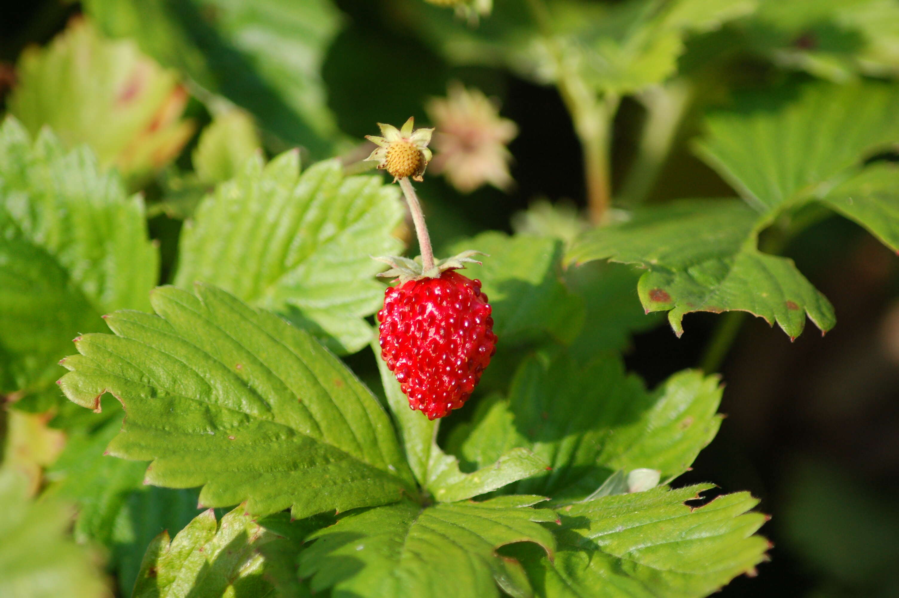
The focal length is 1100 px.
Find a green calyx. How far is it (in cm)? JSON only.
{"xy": [418, 271], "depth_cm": 11.6}
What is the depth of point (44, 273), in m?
0.13
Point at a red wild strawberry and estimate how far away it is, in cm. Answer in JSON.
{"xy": [437, 340], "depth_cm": 11.2}
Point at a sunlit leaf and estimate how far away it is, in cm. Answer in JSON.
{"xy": [298, 245], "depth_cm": 14.0}
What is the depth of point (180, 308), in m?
0.12
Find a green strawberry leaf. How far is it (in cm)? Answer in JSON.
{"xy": [237, 406], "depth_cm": 11.3}
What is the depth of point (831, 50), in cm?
19.3
